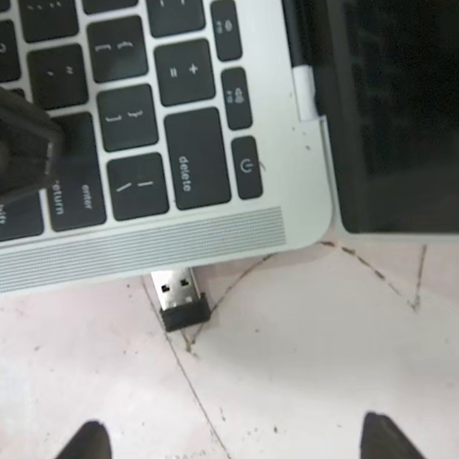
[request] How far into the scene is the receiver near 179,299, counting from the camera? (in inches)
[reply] 5.0 inches
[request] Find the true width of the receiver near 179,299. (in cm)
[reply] 1.4 centimeters
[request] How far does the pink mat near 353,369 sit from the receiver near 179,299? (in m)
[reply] 0.059 meters
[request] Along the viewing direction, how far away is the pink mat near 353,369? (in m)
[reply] 0.135 meters
